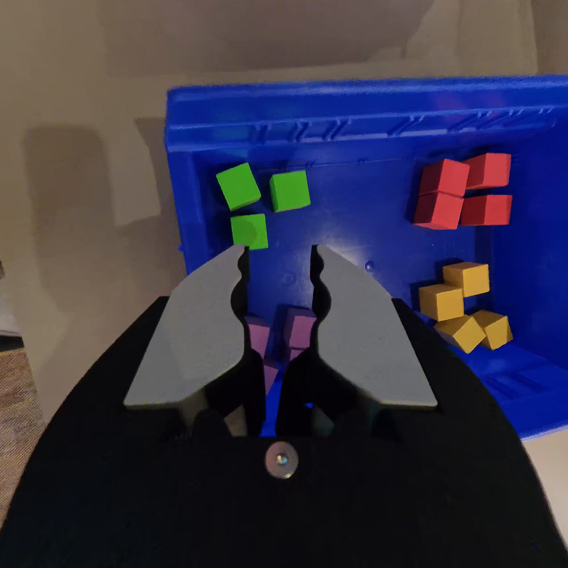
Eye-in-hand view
Is the surface at column 63, row 368 farther from the camera than the surface at column 435, row 362, or is it the other way around?
surface at column 63, row 368

Depth difference? the surface at column 519, row 319 vs. the surface at column 156, row 386. Report lengths in inches. Leave out the unit.
7.7

At what distance from the camera does the surface at column 310, row 432 appear? Report lengths in inches. Leave out the unit.
7.9

